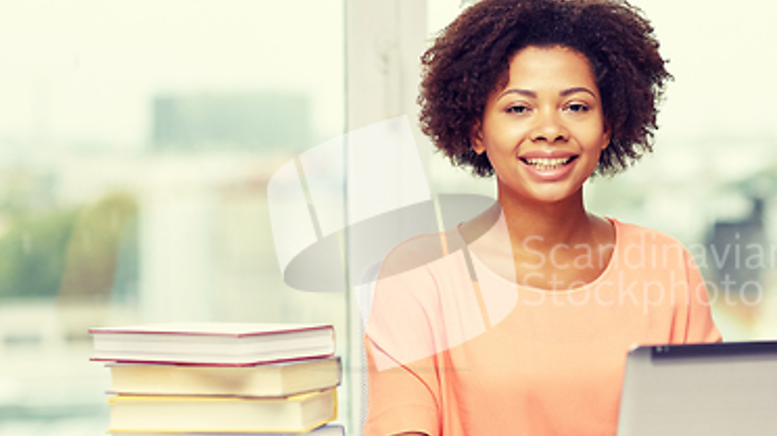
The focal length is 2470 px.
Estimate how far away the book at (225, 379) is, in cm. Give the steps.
Opposite edges: (112, 383), (341, 376)
Real size ≈ 20.1 cm
Apparent size = √((341 − 112)² + (383 − 376)²) = 229 px
Depth = focal length × real size / apparent size = 2470 × 20.1 / 229 = 216.8 cm
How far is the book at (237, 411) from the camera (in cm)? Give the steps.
Opposite edges: (109, 416), (337, 409)
Real size ≈ 19.9 cm
Apparent size = √((337 − 109)² + (416 − 409)²) = 228 px
Depth = focal length × real size / apparent size = 2470 × 19.9 / 228 = 215.6 cm
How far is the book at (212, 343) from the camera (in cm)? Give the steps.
Opposite edges: (92, 343), (335, 343)
Real size ≈ 21.3 cm
Apparent size = 335 − 92 = 243 px
Depth = focal length × real size / apparent size = 2470 × 21.3 / 243 = 216.5 cm
